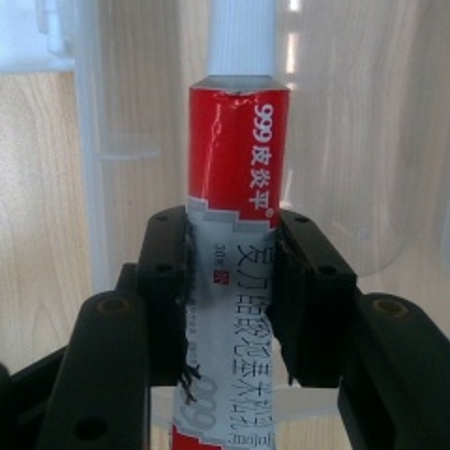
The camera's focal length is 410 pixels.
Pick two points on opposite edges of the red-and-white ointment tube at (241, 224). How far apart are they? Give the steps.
Real size: about 1.9 cm
Edge pixels: (190, 223), (275, 226)
Size in pixels = sqrt((275 - 190)^2 + (226 - 223)^2) = 85 px
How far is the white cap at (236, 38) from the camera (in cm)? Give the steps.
Real size: about 1.4 cm
Edge pixels: (210, 38), (274, 38)
Size in pixels = 274 - 210 = 64 px
Depth = focal length * real size / size in pixels = 410 * 1.4 / 64 = 9.0 cm
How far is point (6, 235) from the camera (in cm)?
22.2
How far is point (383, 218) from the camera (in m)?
0.25
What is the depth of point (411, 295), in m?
0.27
